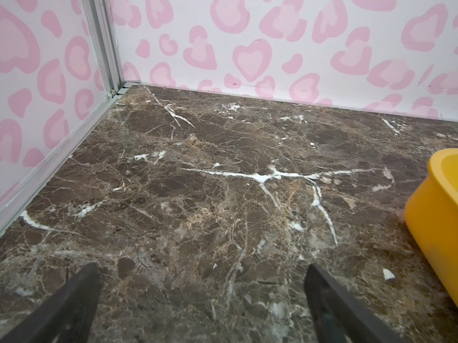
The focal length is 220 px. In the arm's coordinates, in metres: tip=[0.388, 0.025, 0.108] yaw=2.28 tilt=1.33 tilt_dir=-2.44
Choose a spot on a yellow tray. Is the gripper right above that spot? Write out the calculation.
Yellow tray: pixel (451, 211)
Where the gripper would land: (196, 333)
Offset right in the picture ≈ 0.201 m
Offset up in the picture ≈ 0.061 m
Picture right, in the arm's axes = (cos(yaw), sin(yaw)) = (cos(2.28), sin(2.28)) = (-0.651, 0.759)
Picture up, in the arm's axes = (-sin(yaw), cos(yaw)) = (-0.759, -0.651)
Move = offset right × picture right + offset up × picture up = 0.201 × (-0.651, 0.759) + 0.061 × (-0.759, -0.651) = (-0.177, 0.113) m
Goal = tip + move = (0.388, 0.025) + (-0.177, 0.113) = (0.211, 0.138) m
Distance to move = √((-0.177)² + 0.113²) = 0.210 m
Lined up (within 0.02 m)? 0.210 ≥ 0.02, so no
